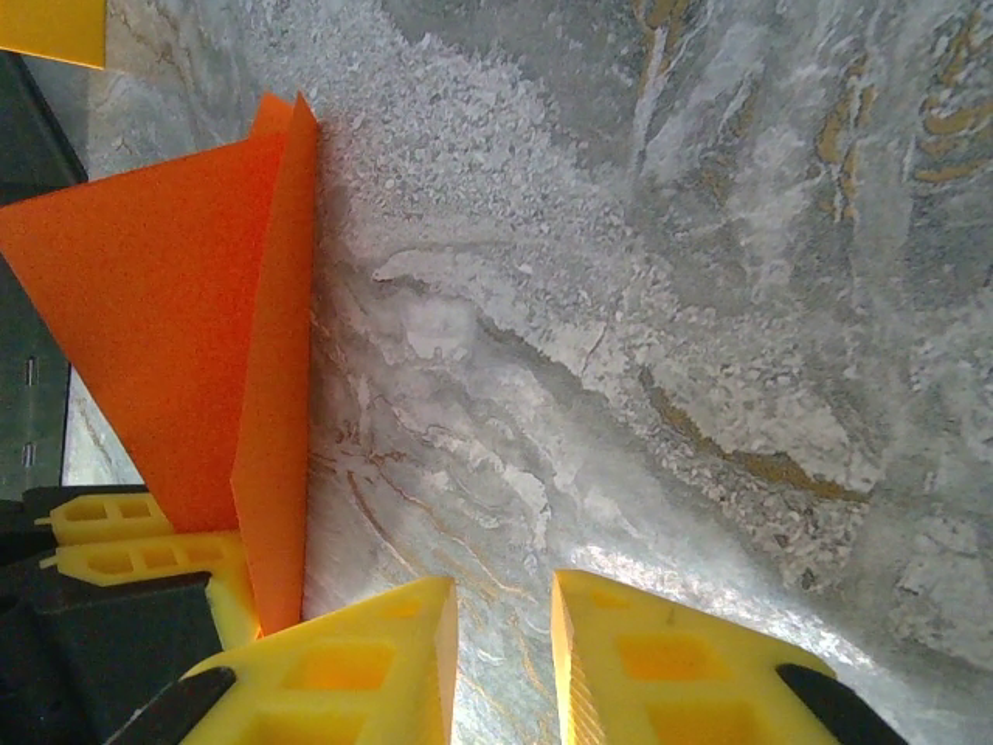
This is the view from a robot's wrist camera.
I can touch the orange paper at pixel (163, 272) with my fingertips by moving 9 cm left, 3 cm up and 9 cm forward.
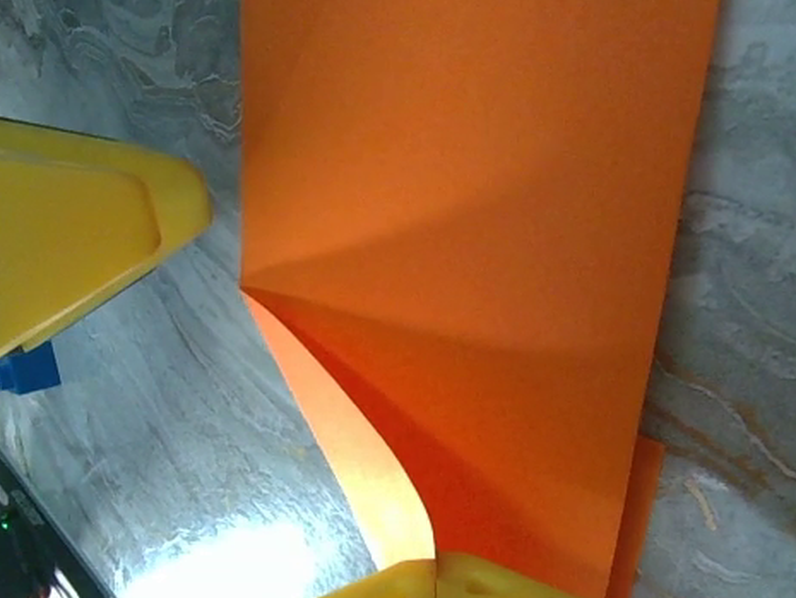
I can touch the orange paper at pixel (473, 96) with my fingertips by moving 1 cm right, 6 cm up and 5 cm forward.
